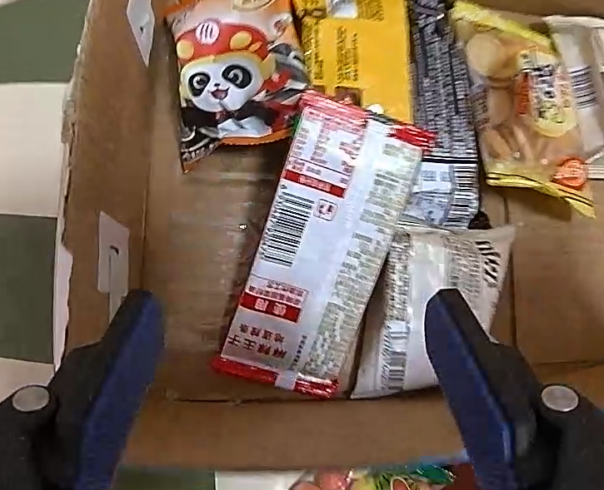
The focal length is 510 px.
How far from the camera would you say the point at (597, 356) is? around 26.6 cm
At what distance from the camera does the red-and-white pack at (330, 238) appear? around 22.2 cm
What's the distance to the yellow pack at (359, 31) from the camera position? around 22.8 cm
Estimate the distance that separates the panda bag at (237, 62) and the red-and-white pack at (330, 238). around 9.0 cm
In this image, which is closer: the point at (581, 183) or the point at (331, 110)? the point at (331, 110)
